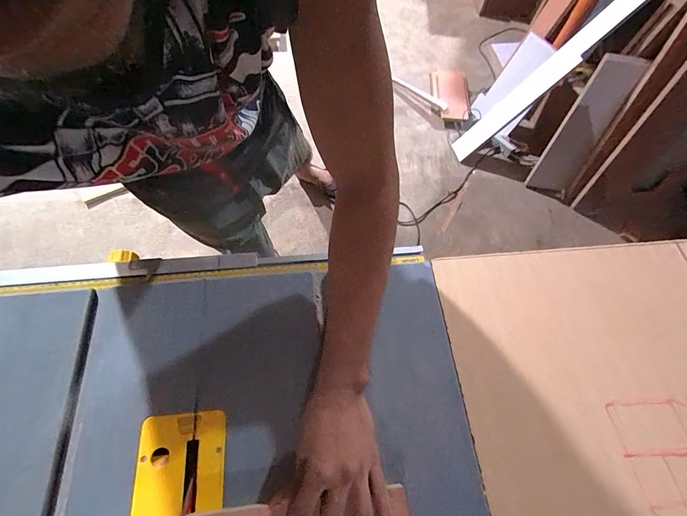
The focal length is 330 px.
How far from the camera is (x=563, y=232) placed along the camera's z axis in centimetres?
137.1

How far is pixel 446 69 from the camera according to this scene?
1.682 metres

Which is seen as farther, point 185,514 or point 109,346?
point 109,346

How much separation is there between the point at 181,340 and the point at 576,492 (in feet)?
1.658

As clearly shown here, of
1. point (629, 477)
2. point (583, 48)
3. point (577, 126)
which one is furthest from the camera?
point (577, 126)

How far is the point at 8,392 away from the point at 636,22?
175.7cm

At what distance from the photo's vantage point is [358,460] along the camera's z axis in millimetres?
343

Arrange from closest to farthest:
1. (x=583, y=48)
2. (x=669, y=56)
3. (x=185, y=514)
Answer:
(x=185, y=514), (x=669, y=56), (x=583, y=48)

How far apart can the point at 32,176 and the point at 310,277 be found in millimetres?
312

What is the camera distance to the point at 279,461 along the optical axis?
0.374 meters

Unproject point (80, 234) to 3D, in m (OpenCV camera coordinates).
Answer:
(-1.002, -0.088, 1.271)

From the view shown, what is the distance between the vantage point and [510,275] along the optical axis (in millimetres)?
492

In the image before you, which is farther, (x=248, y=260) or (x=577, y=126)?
(x=577, y=126)

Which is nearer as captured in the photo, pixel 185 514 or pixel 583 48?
pixel 185 514

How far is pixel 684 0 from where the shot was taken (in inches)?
36.33

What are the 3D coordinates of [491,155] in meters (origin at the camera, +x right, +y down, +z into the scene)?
(0.668, -0.463, 1.503)

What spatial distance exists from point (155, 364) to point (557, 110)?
1.656 metres

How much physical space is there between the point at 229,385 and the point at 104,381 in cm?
15.1

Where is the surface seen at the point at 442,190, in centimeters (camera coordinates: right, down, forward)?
(43.2, -29.4, 145.2)

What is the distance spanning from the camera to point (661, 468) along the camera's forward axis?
388 mm

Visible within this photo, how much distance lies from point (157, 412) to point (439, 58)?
194.3 cm

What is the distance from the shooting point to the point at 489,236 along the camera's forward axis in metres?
1.359

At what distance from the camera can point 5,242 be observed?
3.996 ft
